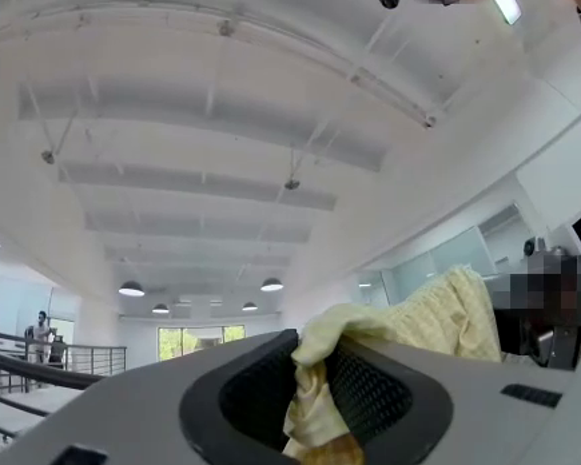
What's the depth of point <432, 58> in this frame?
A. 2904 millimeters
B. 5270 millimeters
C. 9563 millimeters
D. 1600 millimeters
D
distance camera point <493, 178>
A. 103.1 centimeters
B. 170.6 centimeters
B
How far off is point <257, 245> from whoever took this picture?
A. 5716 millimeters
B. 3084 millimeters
A
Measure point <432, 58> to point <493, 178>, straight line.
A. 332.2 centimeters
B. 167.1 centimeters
B
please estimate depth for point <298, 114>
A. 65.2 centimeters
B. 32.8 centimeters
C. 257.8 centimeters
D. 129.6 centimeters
C
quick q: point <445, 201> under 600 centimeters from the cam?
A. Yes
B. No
A
